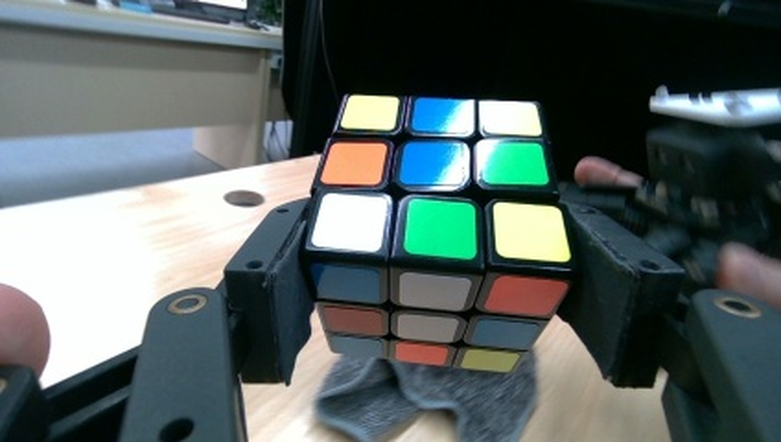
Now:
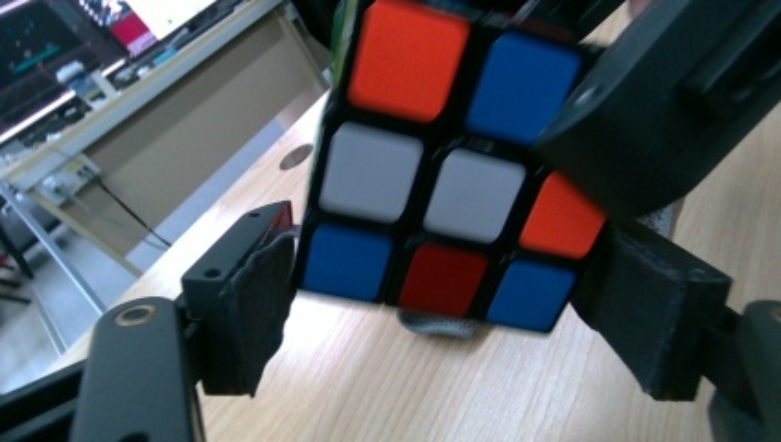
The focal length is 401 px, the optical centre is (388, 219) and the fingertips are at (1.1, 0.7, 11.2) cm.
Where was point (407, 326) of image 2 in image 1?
[317, 409]
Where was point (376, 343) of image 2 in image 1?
[276, 414]
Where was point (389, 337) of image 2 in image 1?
[292, 413]
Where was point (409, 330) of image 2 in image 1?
[316, 413]
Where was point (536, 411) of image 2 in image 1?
out of view
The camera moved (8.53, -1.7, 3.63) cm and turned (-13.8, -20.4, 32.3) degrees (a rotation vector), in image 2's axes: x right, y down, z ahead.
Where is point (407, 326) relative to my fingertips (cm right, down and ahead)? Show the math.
Same point in image 1: (317, 409)
Lens distortion: small
Without the rotation = (317, 409) rotated by (13.8, 20.4, -32.3) degrees = (537, 279)
Shift in x = 537 − 407 = 130 px
Pixels from centre = 537 − 388 = 149 px
Depth = (focal length × move right − pixels from centre × move ahead) / shift = (401 × 8.53 − 149 × 3.63) / 130 = (3420.53 − 540.87) / 130 = 2879.66 / 130 = 22.2 cm
Right of the camera = (x − centre x) × depth / focal length = (407 − 388) × 22.2 / 401 = 1.1 cm
Down from the camera = (y − centre y) × depth / focal length = (326 − 219) × 22.2 / 401 = 5.9 cm
Offset = (right, down, depth) − fingertips = (1.1, 5.9, 22.2) − (1.1, 0.7, 11.2) = (0.0, 5.2, 11.0) cm
Is that point where the fingertips would close? no
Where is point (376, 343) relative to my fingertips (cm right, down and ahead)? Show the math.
Same point in image 1: (276, 414)
Lens distortion: small
Without the rotation = (276, 414) rotated by (13.8, 20.4, -32.3) degrees = (504, 298)
Shift in x = 504 − 376 = 128 px
Pixels from centre = 504 − 388 = 116 px
Depth = (focal length × move right − pixels from centre × move ahead) / shift = (401 × 8.53 − 116 × 3.63) / 128 = (3420.53 − 421.08) / 128 = 2999.45 / 128 = 23.4 cm
Right of the camera = (x − centre x) × depth / focal length = (376 − 388) × 23.4 / 401 = -0.7 cm
Down from the camera = (y − centre y) × depth / focal length = (343 − 219) × 23.4 / 401 = 7.2 cm
Offset = (right, down, depth) − fingertips = (-0.7, 7.2, 23.4) − (1.1, 0.7, 11.2) = (-1.8, 6.5, 12.2) cm
Is that point where the fingertips would close? no
